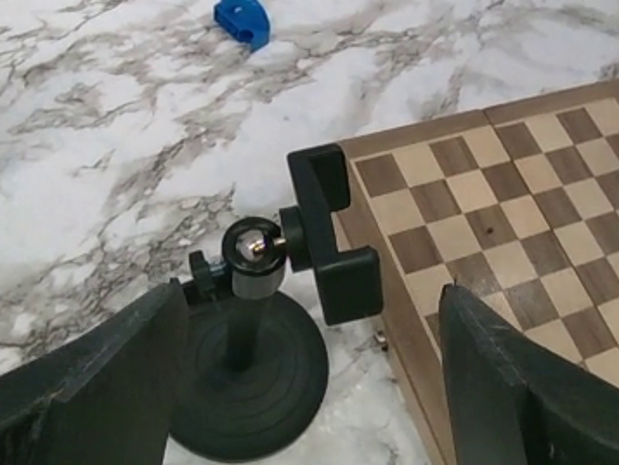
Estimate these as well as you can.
Query: Check whether the distance from the camera to the surface at (255, 84) is below 100 centimetres.
Result: Yep.
Query: I need the actual distance from the surface at (300, 382) to the surface at (80, 247), not the on-screen one. Measure in centimeters. Roughly is fine.
Result: 17
Query: Out of the surface at (80, 247) and the surface at (333, 70), which is closer in?
Result: surface at (80, 247)
